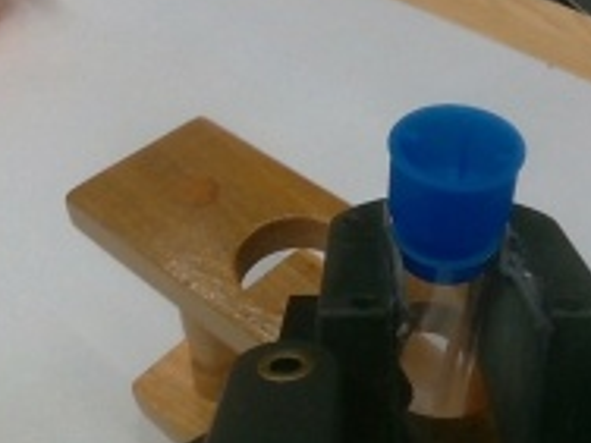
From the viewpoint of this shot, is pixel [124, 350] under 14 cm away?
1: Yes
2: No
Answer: 2
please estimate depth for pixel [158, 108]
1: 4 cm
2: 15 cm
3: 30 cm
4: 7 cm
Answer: 3
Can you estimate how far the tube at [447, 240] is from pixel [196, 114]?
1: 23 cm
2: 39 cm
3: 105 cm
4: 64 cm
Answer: 1
